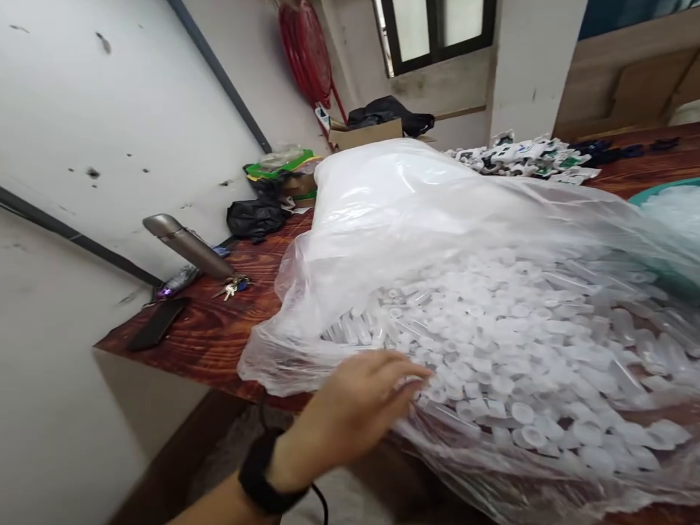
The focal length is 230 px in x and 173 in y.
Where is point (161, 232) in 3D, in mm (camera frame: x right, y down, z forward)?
(-433, -92, 558)

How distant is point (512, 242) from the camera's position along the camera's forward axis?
381 mm

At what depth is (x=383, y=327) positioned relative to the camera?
362 millimetres

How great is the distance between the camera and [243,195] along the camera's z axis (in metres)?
0.938

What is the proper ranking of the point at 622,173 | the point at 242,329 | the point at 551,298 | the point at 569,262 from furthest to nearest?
the point at 622,173
the point at 242,329
the point at 569,262
the point at 551,298

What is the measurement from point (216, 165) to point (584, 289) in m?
1.052

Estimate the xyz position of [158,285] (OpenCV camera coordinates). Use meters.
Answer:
(-0.548, 0.088, 0.699)

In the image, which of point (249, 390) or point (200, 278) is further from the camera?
point (200, 278)

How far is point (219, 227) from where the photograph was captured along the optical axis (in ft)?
2.784

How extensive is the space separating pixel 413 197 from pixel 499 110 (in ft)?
5.251

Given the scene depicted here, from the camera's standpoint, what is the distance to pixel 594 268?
33.6 centimetres

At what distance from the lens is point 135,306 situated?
2.228 feet

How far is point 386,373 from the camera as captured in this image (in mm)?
220

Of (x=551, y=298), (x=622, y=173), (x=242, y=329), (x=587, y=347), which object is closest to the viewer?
(x=587, y=347)

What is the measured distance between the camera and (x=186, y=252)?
60.0 centimetres

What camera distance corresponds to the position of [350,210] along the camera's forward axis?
46.8cm

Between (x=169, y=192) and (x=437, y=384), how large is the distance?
2.984ft

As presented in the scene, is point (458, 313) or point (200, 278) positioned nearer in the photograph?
point (458, 313)

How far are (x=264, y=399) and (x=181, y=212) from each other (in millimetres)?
735

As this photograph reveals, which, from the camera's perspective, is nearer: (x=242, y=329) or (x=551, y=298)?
(x=551, y=298)

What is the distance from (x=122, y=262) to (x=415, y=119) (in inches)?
42.94

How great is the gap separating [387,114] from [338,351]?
0.920 metres

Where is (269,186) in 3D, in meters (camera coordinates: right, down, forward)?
(-0.291, -0.367, 0.858)
